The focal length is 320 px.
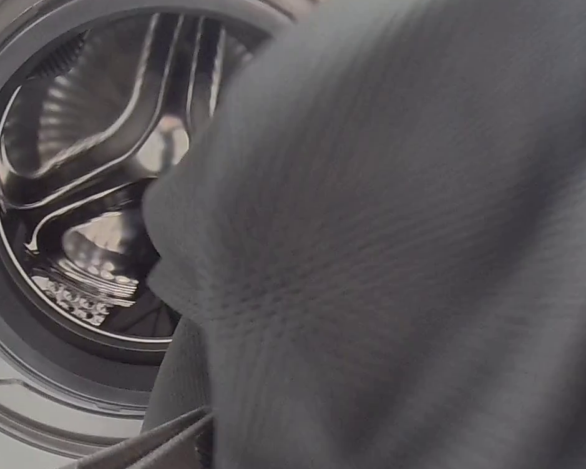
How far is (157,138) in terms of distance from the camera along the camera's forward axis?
0.43 metres

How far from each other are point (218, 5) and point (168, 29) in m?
0.30

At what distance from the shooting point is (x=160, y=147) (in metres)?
0.44

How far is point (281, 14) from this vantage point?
0.573 feet

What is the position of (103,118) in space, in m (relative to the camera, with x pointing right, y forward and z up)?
(-0.253, 0.402, 0.147)

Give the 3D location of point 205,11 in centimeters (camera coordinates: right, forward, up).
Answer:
(-5.5, 16.2, 12.1)

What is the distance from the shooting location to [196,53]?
41.6cm

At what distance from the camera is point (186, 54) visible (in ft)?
1.34

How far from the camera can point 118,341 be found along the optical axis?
11.81 inches

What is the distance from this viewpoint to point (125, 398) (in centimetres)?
24.8

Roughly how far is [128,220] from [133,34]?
10.06 inches

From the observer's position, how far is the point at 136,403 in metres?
0.25

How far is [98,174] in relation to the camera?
1.408ft

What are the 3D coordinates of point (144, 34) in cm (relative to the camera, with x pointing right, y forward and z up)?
(-20.7, 38.4, 25.4)
